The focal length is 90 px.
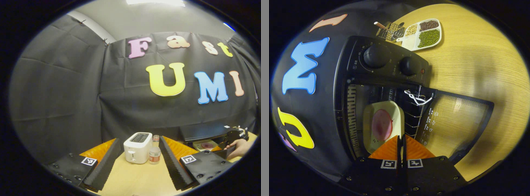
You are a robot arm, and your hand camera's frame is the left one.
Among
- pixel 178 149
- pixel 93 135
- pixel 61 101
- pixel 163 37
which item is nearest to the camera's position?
pixel 178 149

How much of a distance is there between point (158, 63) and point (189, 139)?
77.2 cm

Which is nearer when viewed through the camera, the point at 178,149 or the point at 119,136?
the point at 178,149

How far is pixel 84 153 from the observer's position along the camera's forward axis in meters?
0.080

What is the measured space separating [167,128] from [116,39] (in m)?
2.937

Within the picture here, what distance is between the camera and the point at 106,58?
99.4cm

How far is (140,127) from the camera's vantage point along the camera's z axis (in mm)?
731

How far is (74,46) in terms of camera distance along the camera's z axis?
1.943ft

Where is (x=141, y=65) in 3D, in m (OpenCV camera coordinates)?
(0.110, -0.373, 0.825)

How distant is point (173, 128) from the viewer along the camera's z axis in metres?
0.630

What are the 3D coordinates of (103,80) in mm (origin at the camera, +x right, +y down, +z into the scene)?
(-297, -211, 904)

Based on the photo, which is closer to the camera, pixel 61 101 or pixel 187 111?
pixel 61 101

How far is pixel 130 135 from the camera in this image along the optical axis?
0.763 m

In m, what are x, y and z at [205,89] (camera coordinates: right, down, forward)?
(0.651, -0.094, 0.552)

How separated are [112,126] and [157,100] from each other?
0.530m

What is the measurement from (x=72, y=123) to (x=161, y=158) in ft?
2.264

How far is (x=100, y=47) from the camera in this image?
959 millimetres

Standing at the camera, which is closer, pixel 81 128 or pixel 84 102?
pixel 81 128

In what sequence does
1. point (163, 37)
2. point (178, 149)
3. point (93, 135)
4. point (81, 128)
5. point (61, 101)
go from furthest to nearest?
point (163, 37) > point (93, 135) > point (81, 128) > point (61, 101) > point (178, 149)

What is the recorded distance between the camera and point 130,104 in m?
0.782

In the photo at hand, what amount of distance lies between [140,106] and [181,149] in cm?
67.2

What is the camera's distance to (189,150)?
73 mm

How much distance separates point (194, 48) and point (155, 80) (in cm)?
66.8
